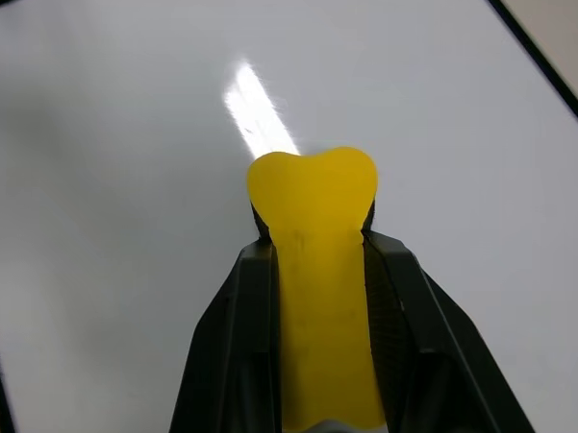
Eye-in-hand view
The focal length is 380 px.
[INFO] measured depth of pixel x=368, y=212 (centimetres): 9.4
[INFO] nearer of the yellow eraser at x=314, y=273 and pixel x=140, y=226: yellow eraser at x=314, y=273
[INFO] sensor-to-pixel x=402, y=392 distance (centimetres): 6.6
[INFO] pixel x=222, y=157 camera range (centimetres): 12.5
